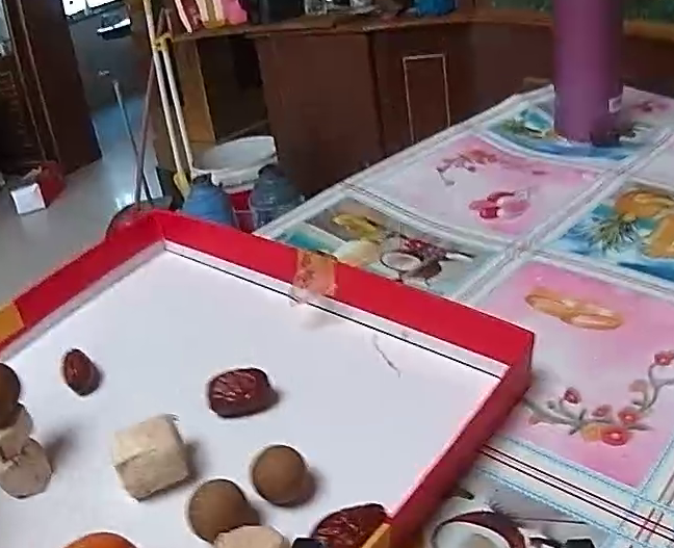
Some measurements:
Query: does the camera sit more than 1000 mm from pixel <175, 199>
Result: Yep
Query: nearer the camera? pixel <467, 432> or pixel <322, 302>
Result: Pixel <467, 432>
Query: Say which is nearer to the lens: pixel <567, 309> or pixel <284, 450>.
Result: Pixel <284, 450>
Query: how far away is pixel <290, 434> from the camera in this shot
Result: 257 mm
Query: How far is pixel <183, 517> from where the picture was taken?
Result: 226 mm
